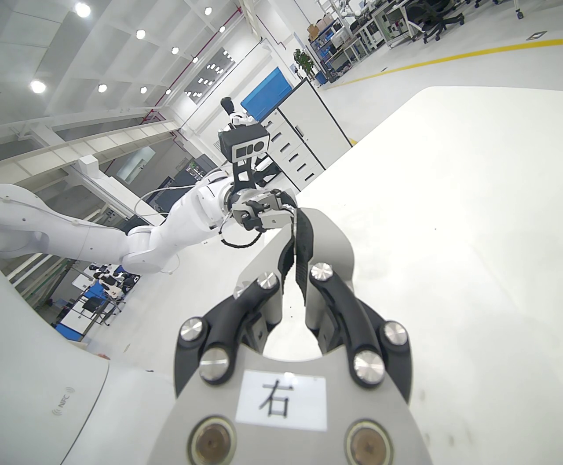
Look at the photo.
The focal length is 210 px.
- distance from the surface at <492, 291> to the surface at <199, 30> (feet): 24
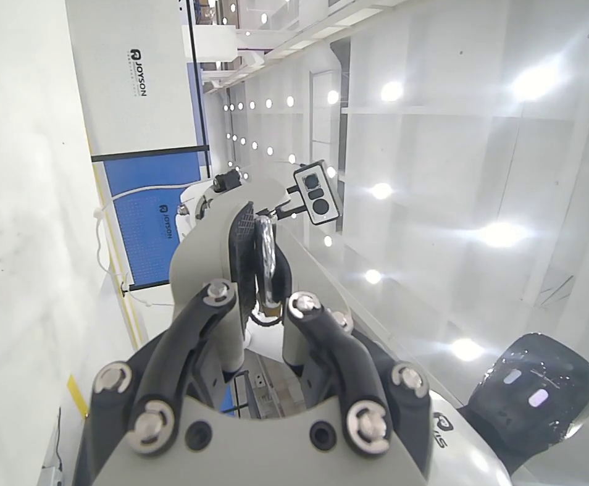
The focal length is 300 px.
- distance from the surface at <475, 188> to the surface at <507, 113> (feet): 5
